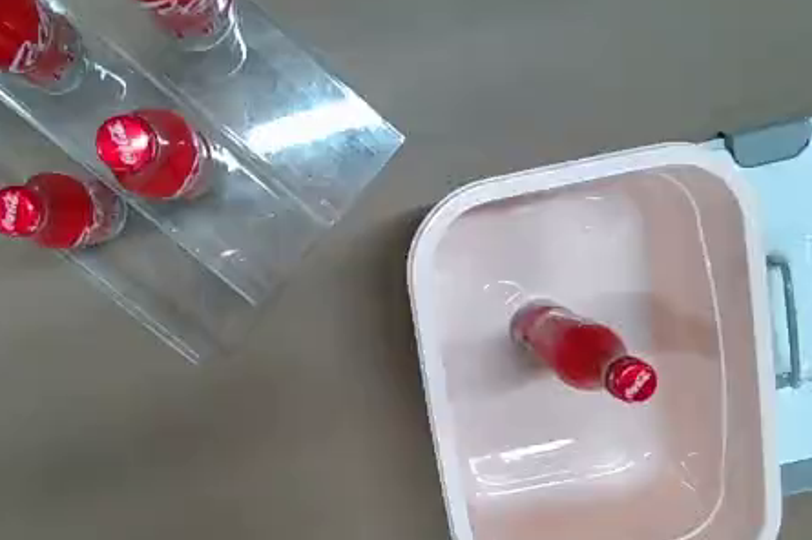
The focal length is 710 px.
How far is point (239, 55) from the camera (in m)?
0.46
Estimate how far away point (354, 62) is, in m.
0.58
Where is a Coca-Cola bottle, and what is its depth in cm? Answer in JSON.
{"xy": [157, 157], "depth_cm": 33.7}
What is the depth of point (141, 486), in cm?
65.0
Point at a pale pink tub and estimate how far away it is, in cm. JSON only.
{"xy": [612, 504], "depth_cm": 63.1}
